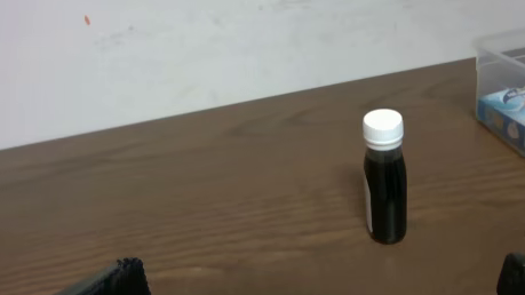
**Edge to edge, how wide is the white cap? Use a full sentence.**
The estimated width of the white cap is 1.2 inches.

